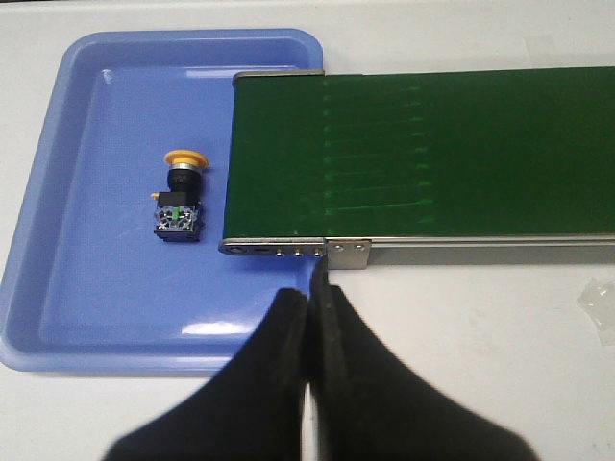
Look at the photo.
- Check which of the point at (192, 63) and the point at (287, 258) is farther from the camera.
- The point at (192, 63).
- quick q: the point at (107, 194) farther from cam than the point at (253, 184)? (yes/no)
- Yes.
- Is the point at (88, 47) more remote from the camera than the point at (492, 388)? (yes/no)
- Yes.
